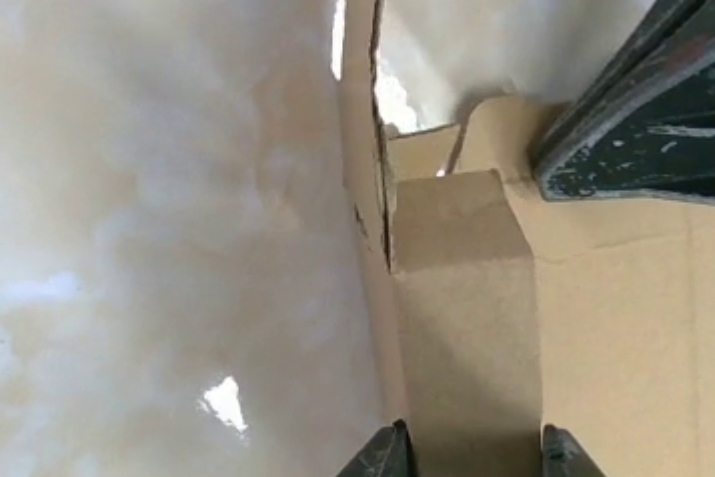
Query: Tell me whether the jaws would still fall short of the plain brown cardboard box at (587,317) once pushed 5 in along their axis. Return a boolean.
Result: False
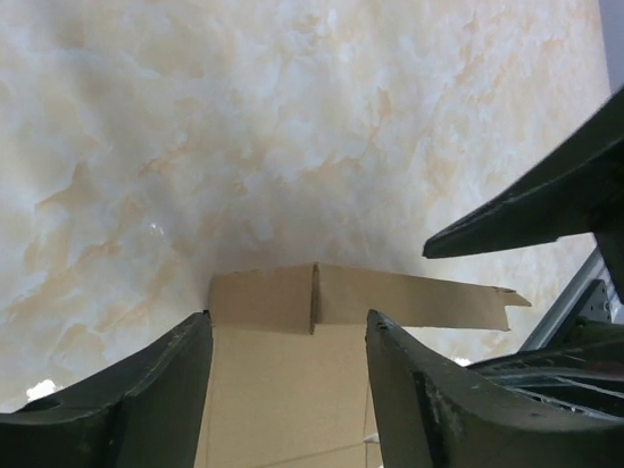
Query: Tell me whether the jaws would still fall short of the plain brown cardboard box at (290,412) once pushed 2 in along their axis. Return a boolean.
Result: False
